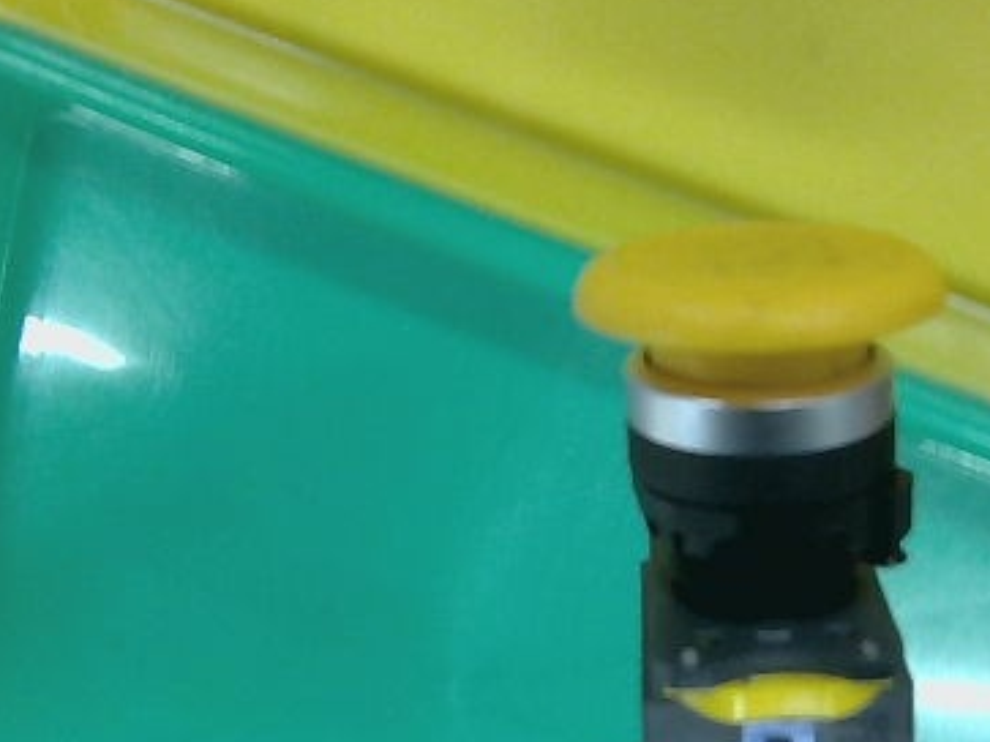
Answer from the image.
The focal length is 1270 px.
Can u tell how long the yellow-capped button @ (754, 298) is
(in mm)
38 millimetres.
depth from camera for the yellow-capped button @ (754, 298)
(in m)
0.125 metres.
